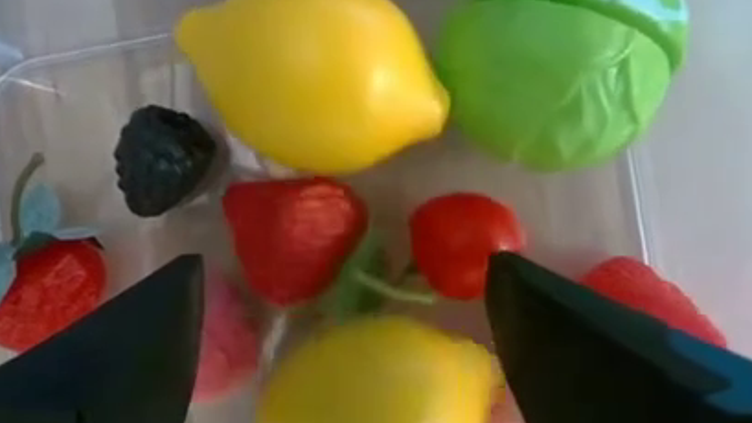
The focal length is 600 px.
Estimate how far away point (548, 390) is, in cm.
8.4
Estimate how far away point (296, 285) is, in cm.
14.0
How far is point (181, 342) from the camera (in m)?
0.09
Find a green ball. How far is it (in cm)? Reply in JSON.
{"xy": [565, 19], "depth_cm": 11.4}
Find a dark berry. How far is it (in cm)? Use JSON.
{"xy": [166, 157], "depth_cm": 14.3}
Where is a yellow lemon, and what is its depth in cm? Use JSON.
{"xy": [363, 412], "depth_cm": 11.9}
